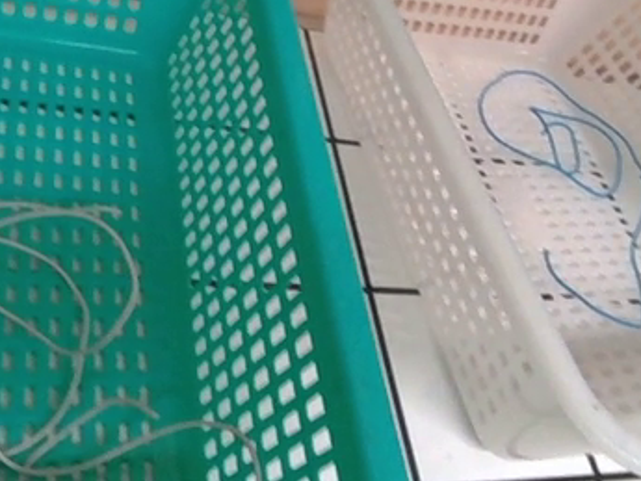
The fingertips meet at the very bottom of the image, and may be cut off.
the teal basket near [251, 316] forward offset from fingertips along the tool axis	15.5 cm
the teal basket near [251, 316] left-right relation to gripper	Left
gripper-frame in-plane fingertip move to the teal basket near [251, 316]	1.4 cm left, 8.4 cm down
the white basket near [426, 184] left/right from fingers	6.3 cm right
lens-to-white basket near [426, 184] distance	33.8 cm
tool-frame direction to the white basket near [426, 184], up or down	Down
